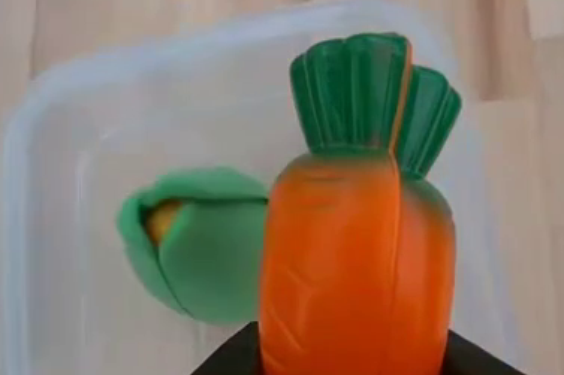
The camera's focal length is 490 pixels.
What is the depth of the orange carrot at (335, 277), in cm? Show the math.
Real span ~ 3.2 cm
Opposite edges: (262, 273), (452, 284)
Apparent span = sqrt((452 - 262)**2 + (284 - 273)**2) = 190 px
Depth = focal length * real span / apparent span = 490 * 3.2 / 190 = 8.3 cm
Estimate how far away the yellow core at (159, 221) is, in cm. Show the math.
Real span ~ 1.0 cm
Opposite edges: (151, 237), (171, 200)
Apparent span = sqrt((171 - 151)**2 + (237 - 200)**2) = 42 px
Depth = focal length * real span / apparent span = 490 * 1.0 / 42 = 11.7 cm
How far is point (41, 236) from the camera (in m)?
0.217
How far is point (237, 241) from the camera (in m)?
0.130
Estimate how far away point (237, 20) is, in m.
0.221
